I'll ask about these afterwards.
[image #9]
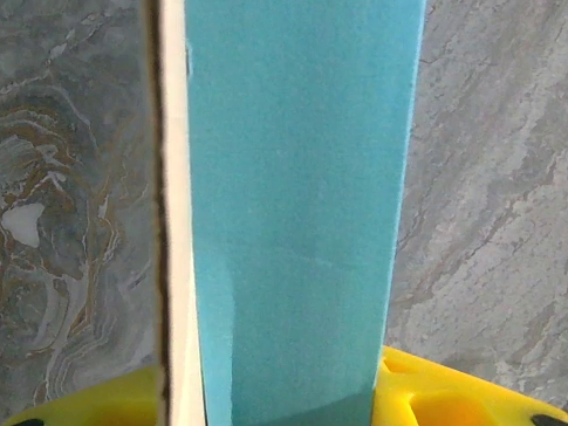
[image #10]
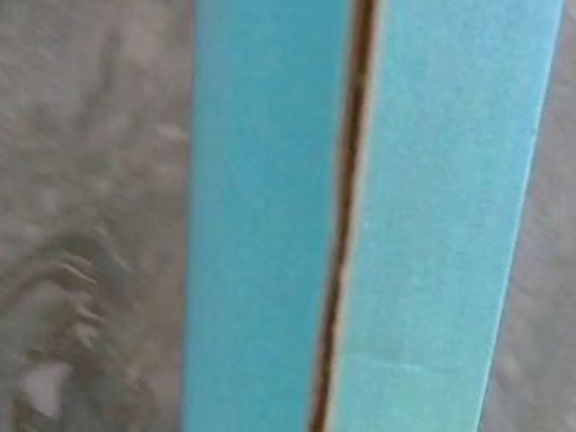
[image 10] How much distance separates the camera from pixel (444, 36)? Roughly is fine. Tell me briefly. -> Roughly 6 centimeters.
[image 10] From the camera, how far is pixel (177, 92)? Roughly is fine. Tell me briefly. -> About 23 centimeters.
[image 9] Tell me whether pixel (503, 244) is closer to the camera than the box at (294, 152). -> no
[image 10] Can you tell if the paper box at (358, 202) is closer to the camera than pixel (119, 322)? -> yes
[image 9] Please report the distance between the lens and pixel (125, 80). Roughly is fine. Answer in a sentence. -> It's about 18 centimeters away.
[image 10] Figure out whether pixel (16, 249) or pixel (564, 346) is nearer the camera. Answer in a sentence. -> Pixel (564, 346) is nearer.
